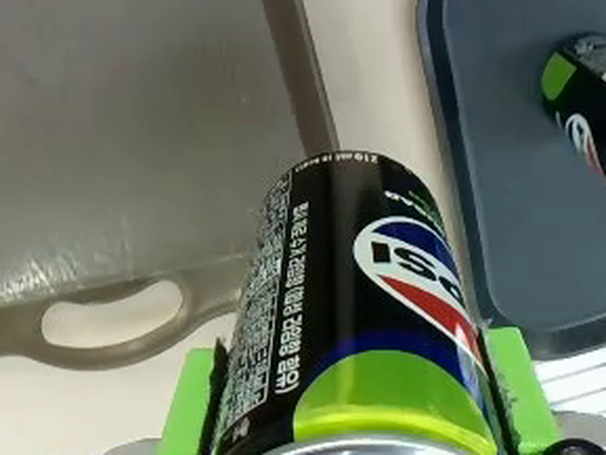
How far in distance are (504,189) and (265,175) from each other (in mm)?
125

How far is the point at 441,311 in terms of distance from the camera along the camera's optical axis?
0.14m

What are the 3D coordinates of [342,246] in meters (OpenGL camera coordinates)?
(0.008, -0.004, -0.153)

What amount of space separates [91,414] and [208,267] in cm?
13.9

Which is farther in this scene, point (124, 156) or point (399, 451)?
point (124, 156)

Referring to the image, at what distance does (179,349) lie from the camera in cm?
42.9

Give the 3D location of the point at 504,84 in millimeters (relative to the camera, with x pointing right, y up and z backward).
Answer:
(100, 69, -363)

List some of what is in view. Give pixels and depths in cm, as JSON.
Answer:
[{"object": "can", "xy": [357, 349], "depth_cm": 12.2}]

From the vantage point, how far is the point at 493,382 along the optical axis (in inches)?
5.13

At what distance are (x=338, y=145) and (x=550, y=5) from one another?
124 millimetres

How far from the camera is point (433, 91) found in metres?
0.36

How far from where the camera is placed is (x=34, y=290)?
0.41m

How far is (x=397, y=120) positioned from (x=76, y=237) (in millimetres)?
179

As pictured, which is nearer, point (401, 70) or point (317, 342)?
point (317, 342)

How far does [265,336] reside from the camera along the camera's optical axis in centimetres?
13.6

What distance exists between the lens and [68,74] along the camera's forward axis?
1.151 ft

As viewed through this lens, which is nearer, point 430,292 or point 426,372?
point 426,372

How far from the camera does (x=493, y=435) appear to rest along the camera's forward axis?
11.3cm
